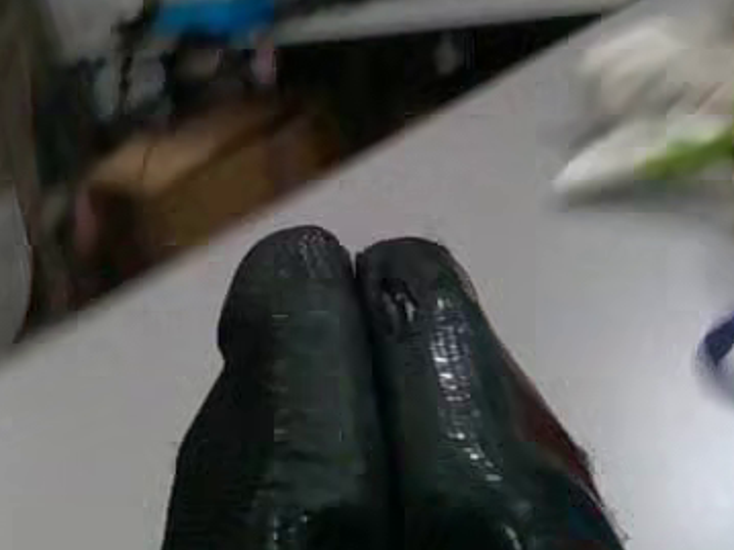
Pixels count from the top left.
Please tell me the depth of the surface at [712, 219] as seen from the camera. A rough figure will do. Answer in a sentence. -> The z-distance from the camera to the surface at [712, 219] is 504 millimetres.
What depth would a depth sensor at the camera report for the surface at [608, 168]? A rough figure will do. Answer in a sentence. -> The depth at the surface at [608, 168] is 566 millimetres.
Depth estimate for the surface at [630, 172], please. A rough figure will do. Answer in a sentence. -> The estimated depth of the surface at [630, 172] from the camera is 564 millimetres.
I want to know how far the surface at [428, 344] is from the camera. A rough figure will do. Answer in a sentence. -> The surface at [428, 344] sits 72 millimetres from the camera.
